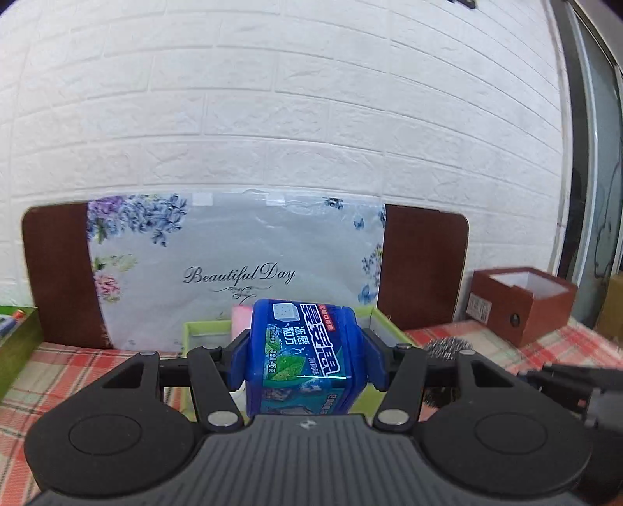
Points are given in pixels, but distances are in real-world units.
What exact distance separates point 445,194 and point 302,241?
0.991 feet

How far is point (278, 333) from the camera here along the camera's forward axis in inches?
5.02

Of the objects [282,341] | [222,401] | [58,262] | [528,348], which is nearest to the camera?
[222,401]

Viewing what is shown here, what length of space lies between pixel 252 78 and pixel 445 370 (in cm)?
44.0

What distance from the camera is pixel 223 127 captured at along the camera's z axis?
37.9cm

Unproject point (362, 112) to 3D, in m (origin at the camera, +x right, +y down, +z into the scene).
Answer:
(0.090, -0.247, 0.423)

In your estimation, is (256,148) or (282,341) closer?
(282,341)

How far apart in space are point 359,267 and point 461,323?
0.921ft

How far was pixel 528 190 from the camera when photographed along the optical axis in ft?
1.88

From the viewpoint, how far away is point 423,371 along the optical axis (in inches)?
3.17

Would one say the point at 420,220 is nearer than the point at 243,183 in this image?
No

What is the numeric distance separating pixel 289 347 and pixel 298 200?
1.074 feet

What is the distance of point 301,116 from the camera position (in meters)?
0.40

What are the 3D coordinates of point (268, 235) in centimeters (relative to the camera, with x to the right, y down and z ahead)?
(-5.8, -4.1, 41.9)

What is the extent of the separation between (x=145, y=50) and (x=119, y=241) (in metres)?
0.30

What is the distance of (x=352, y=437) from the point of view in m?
0.05

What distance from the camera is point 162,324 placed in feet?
1.35

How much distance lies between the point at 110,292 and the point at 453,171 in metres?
0.65

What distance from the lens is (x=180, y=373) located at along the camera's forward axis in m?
0.09

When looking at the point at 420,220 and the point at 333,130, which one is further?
the point at 420,220

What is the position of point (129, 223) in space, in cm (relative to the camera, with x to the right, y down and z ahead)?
(-25.7, -5.7, 35.8)

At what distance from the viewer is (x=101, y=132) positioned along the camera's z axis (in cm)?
32.6

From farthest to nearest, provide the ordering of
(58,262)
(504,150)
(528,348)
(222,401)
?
(504,150) > (528,348) > (58,262) > (222,401)
